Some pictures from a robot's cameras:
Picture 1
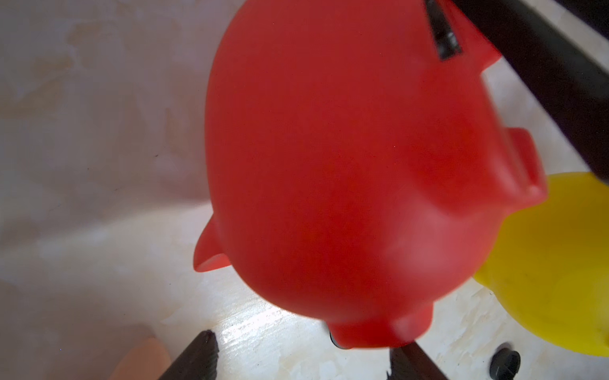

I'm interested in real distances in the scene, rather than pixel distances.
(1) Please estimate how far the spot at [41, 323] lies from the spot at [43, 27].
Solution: 12.0 centimetres
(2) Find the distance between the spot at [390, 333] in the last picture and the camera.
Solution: 7.1 centimetres
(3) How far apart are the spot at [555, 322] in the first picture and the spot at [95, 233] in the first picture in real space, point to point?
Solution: 27.3 centimetres
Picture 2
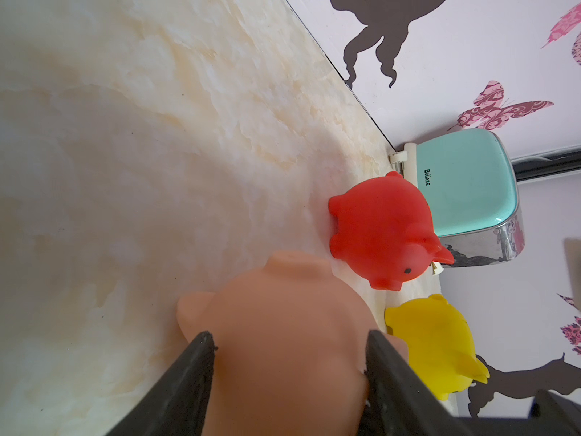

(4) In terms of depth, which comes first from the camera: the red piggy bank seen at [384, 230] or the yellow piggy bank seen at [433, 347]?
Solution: The red piggy bank
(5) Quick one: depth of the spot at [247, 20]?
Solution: 23.6 centimetres
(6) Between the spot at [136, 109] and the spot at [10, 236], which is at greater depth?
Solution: The spot at [136, 109]
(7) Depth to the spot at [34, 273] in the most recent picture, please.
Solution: 10.3 centimetres
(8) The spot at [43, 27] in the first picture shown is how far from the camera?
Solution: 10.7 centimetres
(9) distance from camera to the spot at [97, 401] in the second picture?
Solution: 11.3 centimetres
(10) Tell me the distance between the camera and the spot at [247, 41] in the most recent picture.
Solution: 23.2 centimetres
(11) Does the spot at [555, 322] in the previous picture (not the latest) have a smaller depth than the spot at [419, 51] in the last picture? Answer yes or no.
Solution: Yes
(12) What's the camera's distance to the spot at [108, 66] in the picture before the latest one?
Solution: 11.7 centimetres
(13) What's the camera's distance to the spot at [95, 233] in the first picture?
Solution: 12.3 centimetres
